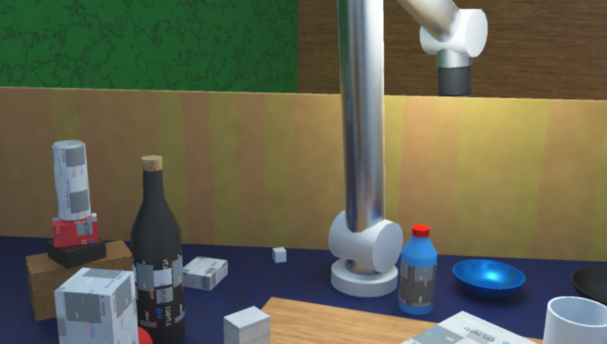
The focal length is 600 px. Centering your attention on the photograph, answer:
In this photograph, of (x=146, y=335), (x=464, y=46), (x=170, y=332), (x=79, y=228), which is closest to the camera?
(x=146, y=335)

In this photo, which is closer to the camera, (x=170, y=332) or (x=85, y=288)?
(x=85, y=288)

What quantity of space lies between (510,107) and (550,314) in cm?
49.9

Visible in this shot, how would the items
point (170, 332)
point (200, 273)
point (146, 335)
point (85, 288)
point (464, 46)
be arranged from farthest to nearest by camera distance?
point (464, 46) → point (200, 273) → point (170, 332) → point (146, 335) → point (85, 288)

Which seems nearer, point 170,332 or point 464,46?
point 170,332

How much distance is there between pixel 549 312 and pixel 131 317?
59.1 centimetres

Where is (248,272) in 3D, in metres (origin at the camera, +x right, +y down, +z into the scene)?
(-0.113, 0.205, 1.229)

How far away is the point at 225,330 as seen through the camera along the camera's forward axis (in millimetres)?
928

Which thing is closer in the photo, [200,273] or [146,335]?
[146,335]

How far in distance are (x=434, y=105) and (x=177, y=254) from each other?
0.622m

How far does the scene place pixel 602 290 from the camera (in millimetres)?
1138

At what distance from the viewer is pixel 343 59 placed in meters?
1.031

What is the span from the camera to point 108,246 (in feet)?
3.687

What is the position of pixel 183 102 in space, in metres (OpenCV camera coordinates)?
(-0.256, -0.149, 1.291)

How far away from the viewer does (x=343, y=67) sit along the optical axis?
1.034 metres

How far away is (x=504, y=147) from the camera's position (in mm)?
1259

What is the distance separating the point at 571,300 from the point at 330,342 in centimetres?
37.8

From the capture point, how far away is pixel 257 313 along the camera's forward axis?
3.081 feet

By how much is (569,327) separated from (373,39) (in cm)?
53.2

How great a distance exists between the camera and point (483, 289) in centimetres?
109.4

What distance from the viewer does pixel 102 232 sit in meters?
1.386

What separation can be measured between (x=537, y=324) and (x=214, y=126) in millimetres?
741

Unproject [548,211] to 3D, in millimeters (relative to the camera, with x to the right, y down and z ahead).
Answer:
(522, 85, 1286)
